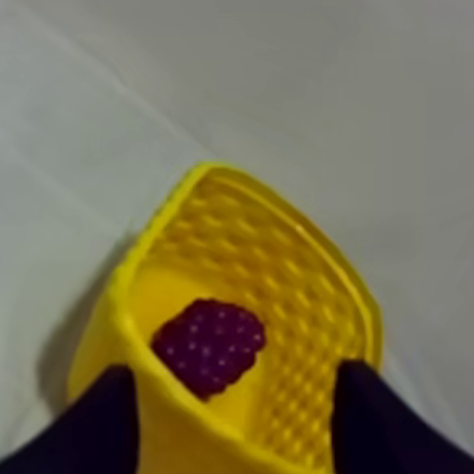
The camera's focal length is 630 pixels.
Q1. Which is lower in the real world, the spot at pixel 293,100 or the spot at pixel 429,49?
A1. The spot at pixel 293,100

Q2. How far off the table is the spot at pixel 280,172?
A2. 0.9 inches

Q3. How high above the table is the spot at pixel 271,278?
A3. 1.9 inches

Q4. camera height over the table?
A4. 12.3 inches

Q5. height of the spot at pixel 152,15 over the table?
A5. 2.7 inches

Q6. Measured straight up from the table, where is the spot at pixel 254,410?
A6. 0.0 inches

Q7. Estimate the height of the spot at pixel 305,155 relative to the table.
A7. 2.2 inches

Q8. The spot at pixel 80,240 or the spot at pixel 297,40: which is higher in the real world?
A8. The spot at pixel 297,40

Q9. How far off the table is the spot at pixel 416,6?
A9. 9.6 inches

